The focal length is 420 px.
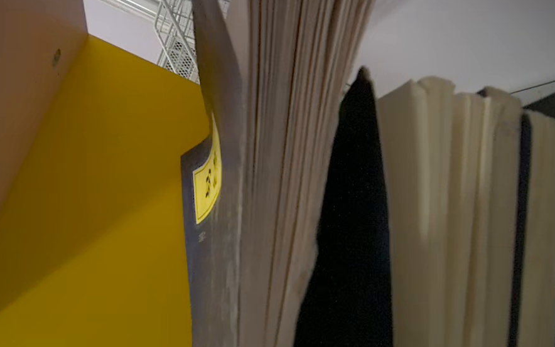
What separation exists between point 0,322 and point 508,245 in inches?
9.58

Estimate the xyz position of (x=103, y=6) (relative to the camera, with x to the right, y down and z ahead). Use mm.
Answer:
(-262, -235, 618)

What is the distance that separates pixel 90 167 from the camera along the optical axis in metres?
0.253

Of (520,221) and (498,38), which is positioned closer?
(520,221)

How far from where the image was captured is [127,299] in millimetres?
246

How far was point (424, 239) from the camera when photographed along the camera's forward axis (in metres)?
0.099

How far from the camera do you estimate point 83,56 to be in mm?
264

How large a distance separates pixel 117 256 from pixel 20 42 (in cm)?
12.4

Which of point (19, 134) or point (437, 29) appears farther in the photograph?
point (437, 29)

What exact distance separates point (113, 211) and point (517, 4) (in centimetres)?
36.8

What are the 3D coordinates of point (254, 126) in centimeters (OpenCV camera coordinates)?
(-0.5, -0.9, 8.3)

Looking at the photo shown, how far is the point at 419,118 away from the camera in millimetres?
107

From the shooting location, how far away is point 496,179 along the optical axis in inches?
4.43

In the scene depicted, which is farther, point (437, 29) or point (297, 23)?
point (437, 29)

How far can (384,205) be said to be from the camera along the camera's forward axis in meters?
0.098

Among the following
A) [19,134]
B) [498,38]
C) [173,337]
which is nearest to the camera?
[19,134]

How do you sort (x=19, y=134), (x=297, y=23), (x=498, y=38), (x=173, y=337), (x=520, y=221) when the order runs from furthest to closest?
(x=498, y=38)
(x=173, y=337)
(x=19, y=134)
(x=520, y=221)
(x=297, y=23)

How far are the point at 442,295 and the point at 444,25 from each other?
405 millimetres

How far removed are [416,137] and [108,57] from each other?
0.748 ft

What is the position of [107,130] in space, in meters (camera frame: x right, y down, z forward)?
(-0.108, -0.026, 0.261)

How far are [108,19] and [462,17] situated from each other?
483 millimetres

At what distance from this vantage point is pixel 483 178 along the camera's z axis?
10.9cm

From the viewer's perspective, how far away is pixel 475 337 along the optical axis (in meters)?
0.099
